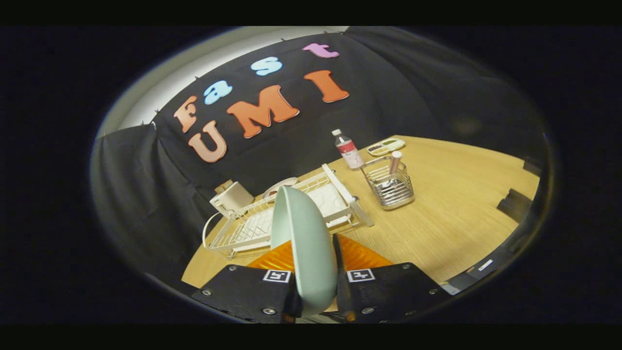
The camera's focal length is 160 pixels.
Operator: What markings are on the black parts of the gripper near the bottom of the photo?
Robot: Each side has a square black-and-white marker on it.
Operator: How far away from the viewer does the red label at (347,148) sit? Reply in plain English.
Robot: Measured from the camera, the red label at (347,148) is 20.8 inches away.
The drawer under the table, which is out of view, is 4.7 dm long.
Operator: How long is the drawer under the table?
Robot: 4.7 dm
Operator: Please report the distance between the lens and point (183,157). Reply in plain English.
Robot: From the lens, point (183,157) is about 29.8 inches away.
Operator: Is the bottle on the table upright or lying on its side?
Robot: Upright
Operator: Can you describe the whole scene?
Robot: A gripper holds a pale green dish over a light wooden table, seen through a wide fisheye lens. On the table are a white rack, a wire basket with something in it, a bottle and a few other items. Behind them hangs a dark curtain with large colourful letters on it.
